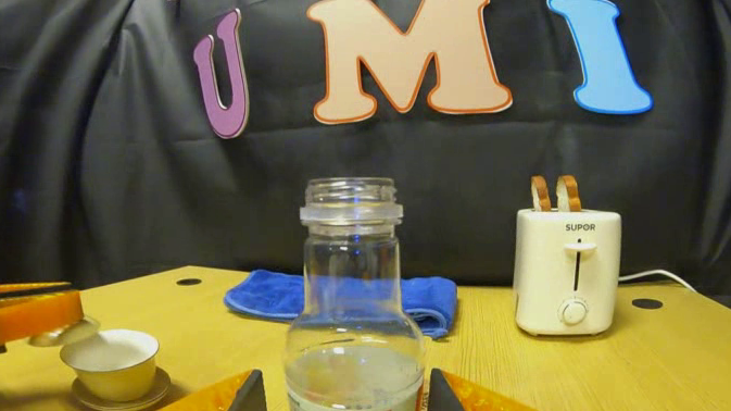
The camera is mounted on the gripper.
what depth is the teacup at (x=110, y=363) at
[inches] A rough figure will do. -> The teacup at (x=110, y=363) sits about 7 in away.
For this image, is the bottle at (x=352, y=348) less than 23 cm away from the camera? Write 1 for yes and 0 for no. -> 1
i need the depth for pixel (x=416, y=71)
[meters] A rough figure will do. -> Its depth is about 0.59 m.
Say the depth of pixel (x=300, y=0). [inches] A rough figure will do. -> About 26 in.
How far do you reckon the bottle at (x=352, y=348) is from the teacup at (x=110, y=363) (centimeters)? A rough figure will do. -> It's about 22 cm.
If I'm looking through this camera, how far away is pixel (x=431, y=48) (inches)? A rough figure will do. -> The camera is 23 in from pixel (x=431, y=48).
